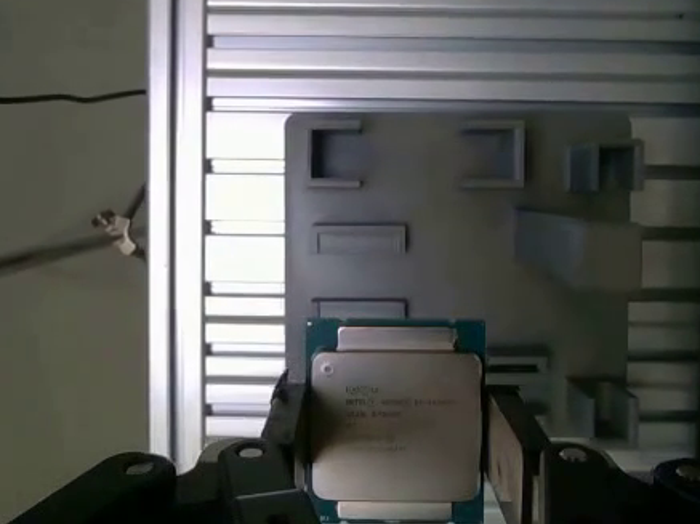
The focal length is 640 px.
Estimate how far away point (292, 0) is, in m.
0.401
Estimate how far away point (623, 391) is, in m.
0.378
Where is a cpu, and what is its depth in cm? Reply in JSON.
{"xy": [394, 417], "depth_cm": 15.7}
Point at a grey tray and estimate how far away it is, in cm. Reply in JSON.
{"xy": [457, 183], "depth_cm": 39.7}
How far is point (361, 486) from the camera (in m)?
0.158
